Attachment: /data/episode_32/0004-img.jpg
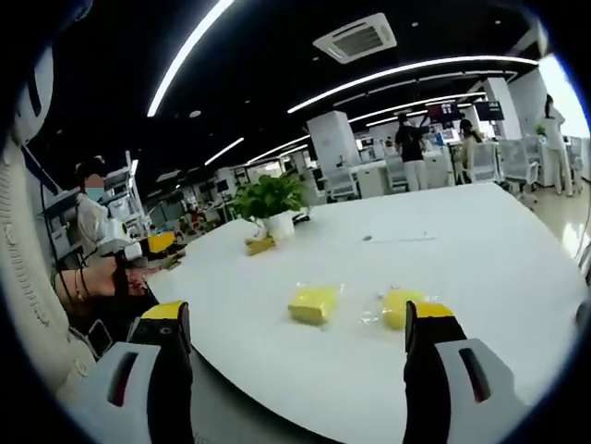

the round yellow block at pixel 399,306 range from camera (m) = 0.3
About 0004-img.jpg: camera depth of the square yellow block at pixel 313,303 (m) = 0.4
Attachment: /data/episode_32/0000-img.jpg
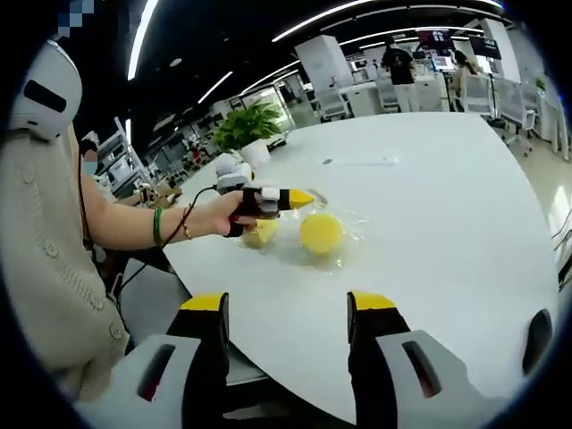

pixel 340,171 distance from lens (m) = 0.6
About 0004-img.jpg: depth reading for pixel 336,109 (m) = 5.4
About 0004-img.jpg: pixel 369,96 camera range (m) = 4.7
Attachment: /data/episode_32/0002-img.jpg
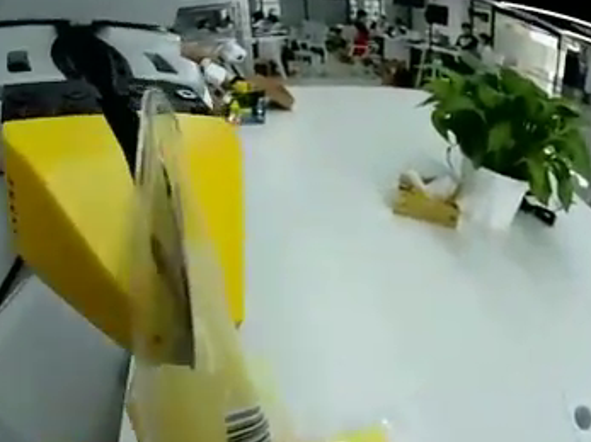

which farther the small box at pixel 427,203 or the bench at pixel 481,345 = small box
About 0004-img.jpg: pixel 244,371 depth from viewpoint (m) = 0.3
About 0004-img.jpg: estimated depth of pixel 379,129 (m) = 5.6
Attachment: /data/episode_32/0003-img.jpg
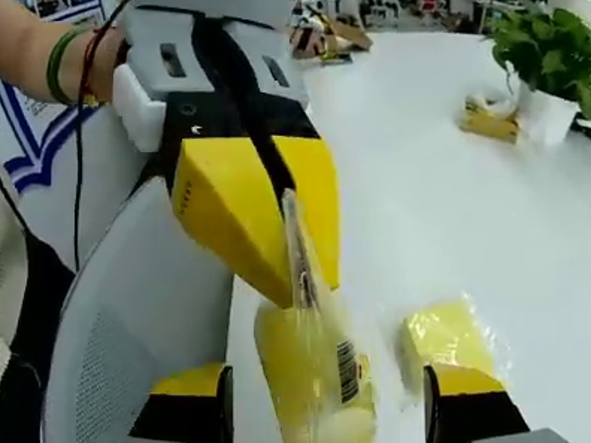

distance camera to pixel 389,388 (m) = 0.3
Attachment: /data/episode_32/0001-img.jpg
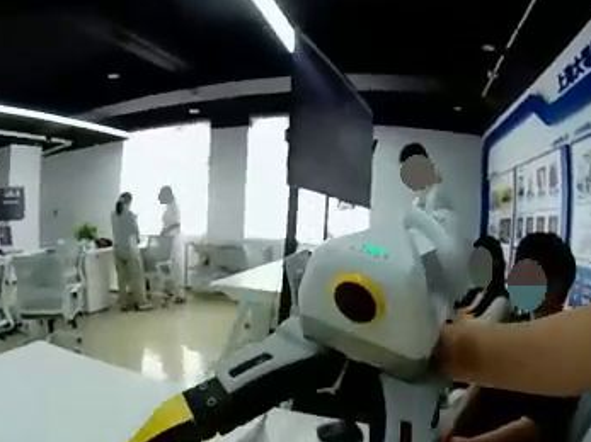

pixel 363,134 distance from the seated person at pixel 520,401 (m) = 1.0
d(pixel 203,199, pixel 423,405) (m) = 5.3
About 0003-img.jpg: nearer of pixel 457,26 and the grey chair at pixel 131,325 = grey chair at pixel 131,325
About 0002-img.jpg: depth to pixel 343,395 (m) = 0.4
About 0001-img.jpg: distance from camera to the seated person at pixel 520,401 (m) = 0.8
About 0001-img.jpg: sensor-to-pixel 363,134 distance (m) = 1.2
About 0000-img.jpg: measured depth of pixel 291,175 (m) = 0.7
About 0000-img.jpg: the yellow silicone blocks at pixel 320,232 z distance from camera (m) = 0.3
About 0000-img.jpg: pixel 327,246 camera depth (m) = 0.3
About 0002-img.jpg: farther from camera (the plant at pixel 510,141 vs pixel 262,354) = plant at pixel 510,141
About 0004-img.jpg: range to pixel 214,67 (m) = 1.9
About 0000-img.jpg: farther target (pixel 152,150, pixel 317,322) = pixel 152,150
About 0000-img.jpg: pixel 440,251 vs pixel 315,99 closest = pixel 440,251
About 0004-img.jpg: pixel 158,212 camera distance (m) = 5.1
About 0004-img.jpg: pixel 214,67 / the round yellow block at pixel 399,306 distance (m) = 3.1
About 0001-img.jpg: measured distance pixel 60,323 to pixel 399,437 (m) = 3.9
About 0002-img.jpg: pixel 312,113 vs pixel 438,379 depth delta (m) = 0.9
